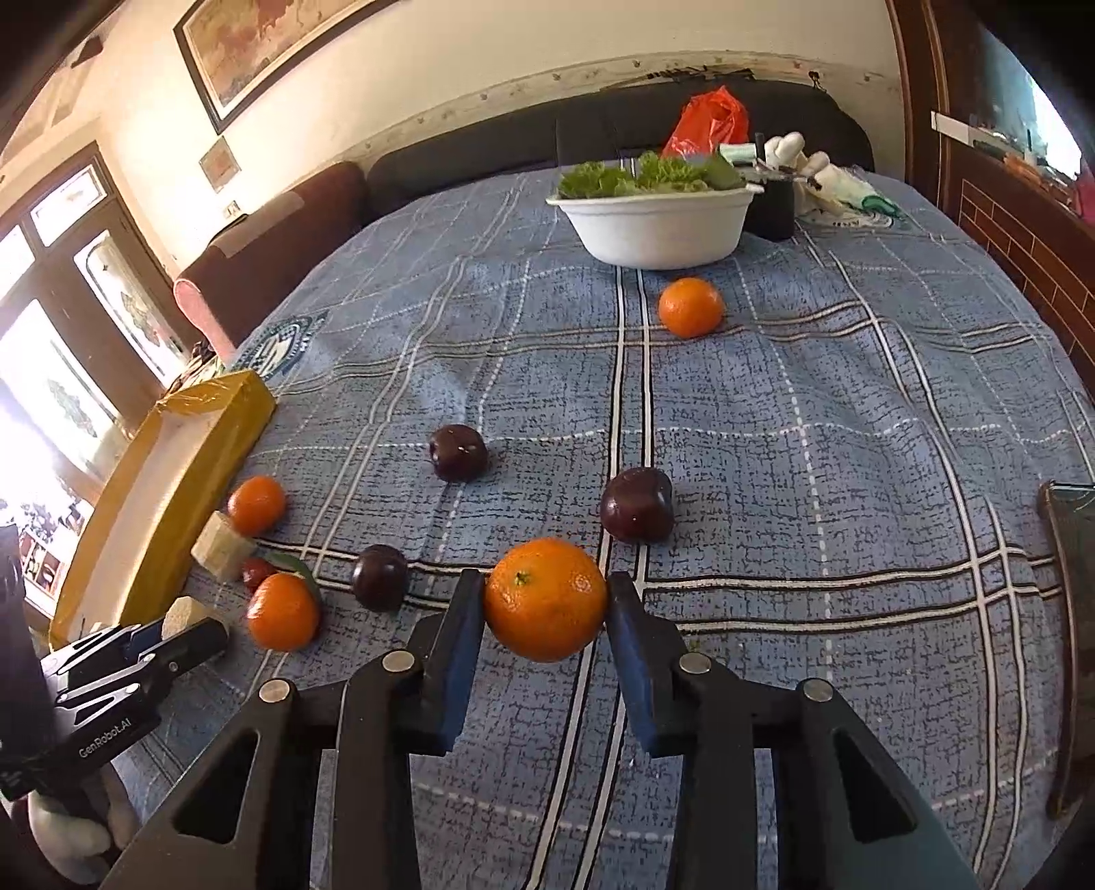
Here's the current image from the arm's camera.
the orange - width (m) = 0.032
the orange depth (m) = 0.098
